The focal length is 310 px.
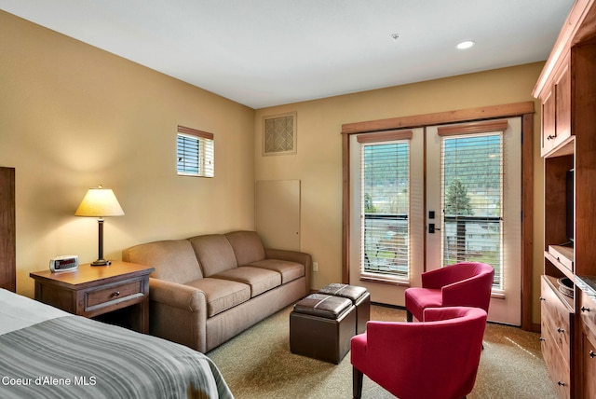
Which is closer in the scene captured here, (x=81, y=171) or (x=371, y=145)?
(x=81, y=171)

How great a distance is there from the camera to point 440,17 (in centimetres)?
233

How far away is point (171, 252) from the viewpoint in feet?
10.5

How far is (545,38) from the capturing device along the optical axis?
264 centimetres

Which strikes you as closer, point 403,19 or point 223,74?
point 403,19

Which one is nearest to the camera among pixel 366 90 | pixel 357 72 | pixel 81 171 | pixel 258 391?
pixel 258 391

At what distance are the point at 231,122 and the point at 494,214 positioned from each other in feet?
11.3

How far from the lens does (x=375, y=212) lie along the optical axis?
391cm

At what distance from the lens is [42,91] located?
97.1 inches

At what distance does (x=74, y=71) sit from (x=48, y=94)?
0.32 meters

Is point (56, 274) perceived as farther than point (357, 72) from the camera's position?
No

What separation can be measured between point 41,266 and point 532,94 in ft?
15.2

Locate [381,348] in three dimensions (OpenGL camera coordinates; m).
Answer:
(0.47, -0.85, -1.76)

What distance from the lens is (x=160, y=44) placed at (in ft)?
8.96

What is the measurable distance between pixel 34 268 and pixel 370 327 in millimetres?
2587

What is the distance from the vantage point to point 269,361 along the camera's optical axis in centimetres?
258

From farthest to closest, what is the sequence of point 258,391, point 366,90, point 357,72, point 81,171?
point 366,90
point 357,72
point 81,171
point 258,391

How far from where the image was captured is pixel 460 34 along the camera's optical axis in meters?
2.56

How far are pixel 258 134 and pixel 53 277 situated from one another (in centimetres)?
319

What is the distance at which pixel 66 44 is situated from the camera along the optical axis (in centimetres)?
261

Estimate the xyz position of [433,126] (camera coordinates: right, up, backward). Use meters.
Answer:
(1.56, 0.84, -3.55)

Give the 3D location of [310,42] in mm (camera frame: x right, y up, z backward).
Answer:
(110, 1372, -2701)

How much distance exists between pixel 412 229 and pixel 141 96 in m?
3.33
